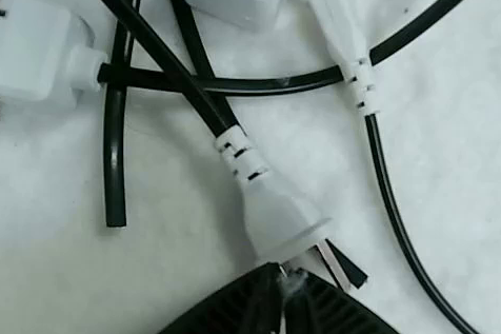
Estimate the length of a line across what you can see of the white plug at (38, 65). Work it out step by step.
Real size ≈ 2.7 cm
Edges: (22, 103), (65, 8)
Size in the image = √((65 − 22)² + (103 − 8)²) = 104 px
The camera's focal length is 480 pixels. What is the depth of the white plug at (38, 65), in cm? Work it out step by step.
Depth = focal length × real size ÷ size in the image = 480 × 2.7 ÷ 104 = 12.5 cm
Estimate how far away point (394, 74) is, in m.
0.142
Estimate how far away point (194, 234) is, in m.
0.138
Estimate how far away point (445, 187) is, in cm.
13.8
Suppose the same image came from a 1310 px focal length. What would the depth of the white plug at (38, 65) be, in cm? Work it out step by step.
Depth = focal length × real size ÷ size in the image = 1310 × 2.7 ÷ 104 = 34.0 cm
